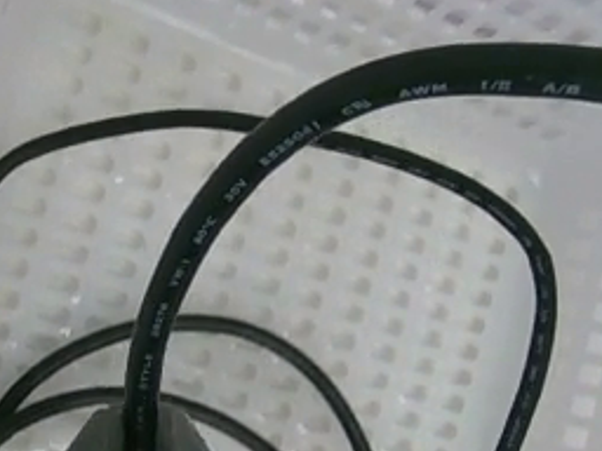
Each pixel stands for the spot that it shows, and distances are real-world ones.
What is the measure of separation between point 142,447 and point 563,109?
8.95 inches

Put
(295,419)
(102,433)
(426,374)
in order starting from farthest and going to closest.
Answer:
(426,374)
(295,419)
(102,433)

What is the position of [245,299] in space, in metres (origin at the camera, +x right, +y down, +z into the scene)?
(-0.018, 0.023, 0.290)

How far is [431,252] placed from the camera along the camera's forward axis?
32.1 cm

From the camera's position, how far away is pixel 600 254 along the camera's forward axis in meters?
0.317

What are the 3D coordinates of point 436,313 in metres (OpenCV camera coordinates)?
(0.044, 0.030, 0.320)

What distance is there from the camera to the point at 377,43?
0.964 feet

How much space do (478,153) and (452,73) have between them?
232 mm

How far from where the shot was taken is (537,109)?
1.036 feet

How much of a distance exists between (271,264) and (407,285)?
0.050 meters

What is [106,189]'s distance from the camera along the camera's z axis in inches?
10.70

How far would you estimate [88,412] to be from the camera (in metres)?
0.263

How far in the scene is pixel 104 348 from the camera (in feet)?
0.873

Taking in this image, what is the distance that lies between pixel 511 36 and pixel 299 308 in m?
0.101

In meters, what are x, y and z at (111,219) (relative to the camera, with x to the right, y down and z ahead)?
(-0.056, -0.002, 0.272)

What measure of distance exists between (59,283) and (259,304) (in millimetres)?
64

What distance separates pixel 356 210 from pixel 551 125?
2.73 inches

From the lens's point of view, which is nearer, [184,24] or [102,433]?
[102,433]

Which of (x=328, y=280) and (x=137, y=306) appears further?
(x=328, y=280)

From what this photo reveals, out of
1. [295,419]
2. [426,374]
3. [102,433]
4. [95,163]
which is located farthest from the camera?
[426,374]

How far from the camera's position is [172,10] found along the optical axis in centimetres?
28.2

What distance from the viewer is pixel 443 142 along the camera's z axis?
0.325m
